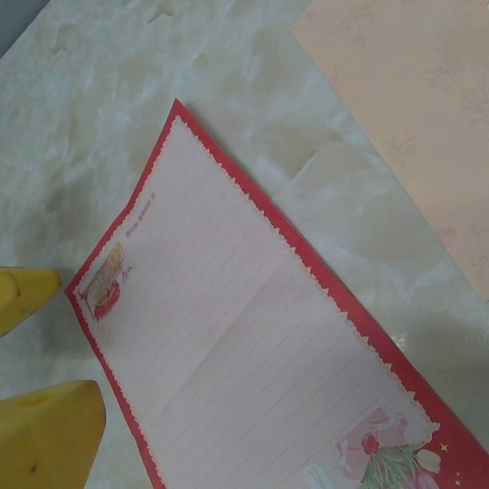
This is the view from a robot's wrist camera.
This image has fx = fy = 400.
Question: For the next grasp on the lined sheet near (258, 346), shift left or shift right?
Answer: Left.

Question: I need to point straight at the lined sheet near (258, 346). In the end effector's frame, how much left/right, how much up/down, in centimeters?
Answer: Left: 2.0 cm, then down: 5.7 cm.

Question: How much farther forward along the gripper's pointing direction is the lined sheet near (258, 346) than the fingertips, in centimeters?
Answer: 8.8 cm.

